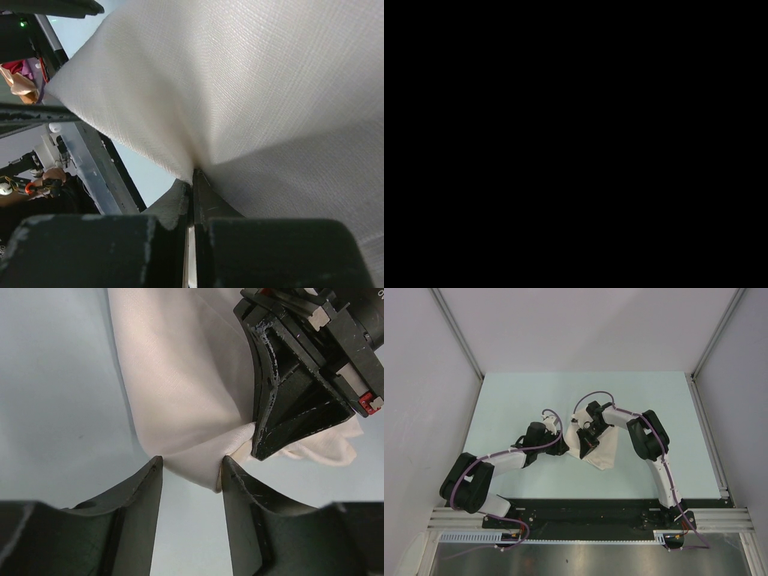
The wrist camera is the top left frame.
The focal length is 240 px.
the napkin at pixel [252, 84] camera range - 8.9 centimeters
the napkin at pixel [252, 84] offset left or right - right by 2.3 centimeters
